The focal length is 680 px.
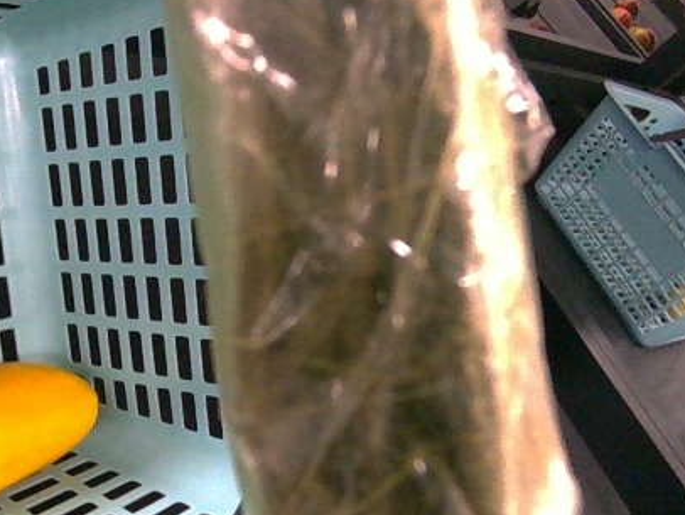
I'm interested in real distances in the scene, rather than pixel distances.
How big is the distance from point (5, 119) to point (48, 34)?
0.149 ft

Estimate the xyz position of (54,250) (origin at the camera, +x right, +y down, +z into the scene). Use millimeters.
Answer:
(-142, -4, 321)

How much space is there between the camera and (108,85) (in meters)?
0.286

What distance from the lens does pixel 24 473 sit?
0.914 feet

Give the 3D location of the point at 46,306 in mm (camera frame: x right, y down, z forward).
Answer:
(-150, 24, 325)

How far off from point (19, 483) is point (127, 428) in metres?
0.057

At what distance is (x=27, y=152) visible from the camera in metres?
0.315

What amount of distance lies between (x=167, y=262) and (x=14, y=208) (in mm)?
91

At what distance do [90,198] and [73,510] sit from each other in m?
0.140

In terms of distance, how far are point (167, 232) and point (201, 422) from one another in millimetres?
89

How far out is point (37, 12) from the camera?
28.9 cm

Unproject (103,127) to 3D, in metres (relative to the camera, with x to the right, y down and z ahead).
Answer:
(-0.105, -0.058, 0.292)

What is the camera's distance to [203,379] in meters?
0.294

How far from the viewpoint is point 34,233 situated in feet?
1.046

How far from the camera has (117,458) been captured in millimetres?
300

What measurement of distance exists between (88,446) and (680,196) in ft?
3.196

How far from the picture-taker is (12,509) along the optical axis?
0.872ft

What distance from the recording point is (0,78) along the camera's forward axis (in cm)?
30.6
